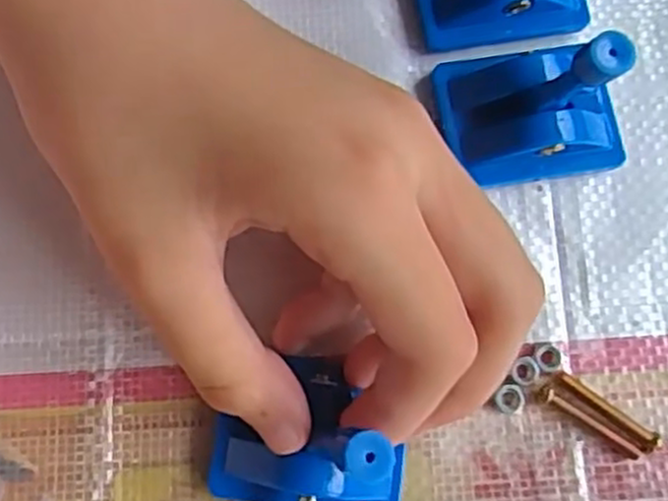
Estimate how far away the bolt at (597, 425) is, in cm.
18.0
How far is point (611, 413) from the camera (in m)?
0.179
